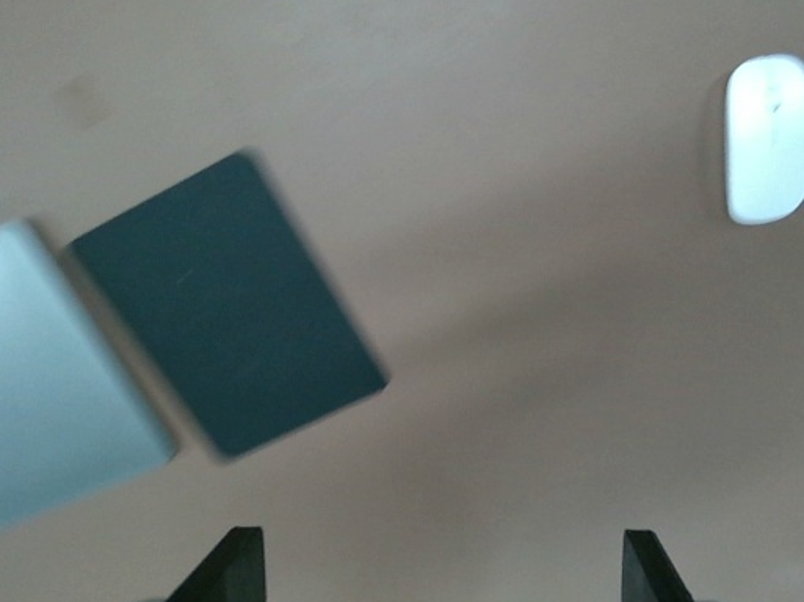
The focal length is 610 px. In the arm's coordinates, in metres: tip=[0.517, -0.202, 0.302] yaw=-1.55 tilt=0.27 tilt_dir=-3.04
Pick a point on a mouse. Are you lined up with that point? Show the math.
Mouse: at (768, 91)
Where the gripper would land: (459, 253)
Gap right in the image ≈ 0.213 m
Gap up in the image ≈ 0.112 m
Image right, in the arm's axes = (cos(yaw), sin(yaw)) = (cos(-1.55), sin(-1.55)) = (0.021, -1.000)
Image up, in the arm's axes = (-sin(yaw), cos(yaw)) = (1.000, 0.021)
Move = gap right * image right + gap up * image up = 0.213 * (0.021, -1.000) + 0.112 * (1.000, 0.021) = (0.116, -0.211) m
Target = tip + move = (0.517, -0.202) + (0.116, -0.211) = (0.633, -0.413) m
Distance to move = sqrt(0.116^2 + (-0.211)^2) = 0.241 m
Lined up (within 0.02 m)? 0.241 >= 0.02, so no
